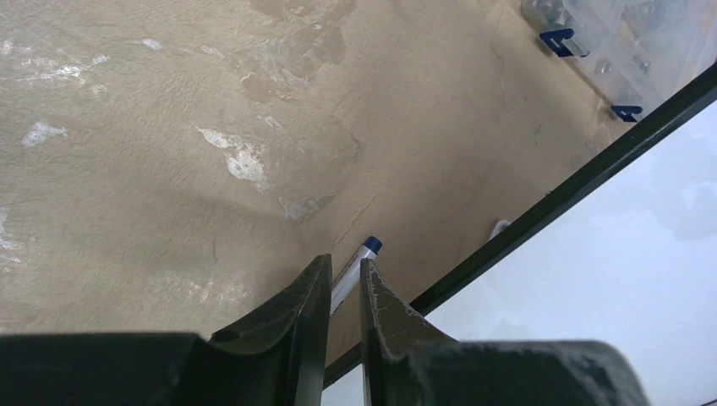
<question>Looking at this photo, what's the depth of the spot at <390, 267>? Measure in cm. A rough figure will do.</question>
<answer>It's about 23 cm away.</answer>
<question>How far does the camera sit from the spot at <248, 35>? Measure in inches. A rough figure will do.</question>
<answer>6 in or so.</answer>
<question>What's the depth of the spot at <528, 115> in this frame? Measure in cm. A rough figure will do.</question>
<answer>It's roughly 26 cm from the lens.</answer>
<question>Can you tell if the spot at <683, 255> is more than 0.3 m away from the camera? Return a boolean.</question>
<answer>False</answer>
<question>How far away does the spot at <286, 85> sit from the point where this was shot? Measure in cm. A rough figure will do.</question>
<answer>I'd say 17 cm.</answer>
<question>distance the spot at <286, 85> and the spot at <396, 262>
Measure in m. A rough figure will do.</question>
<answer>0.12 m</answer>
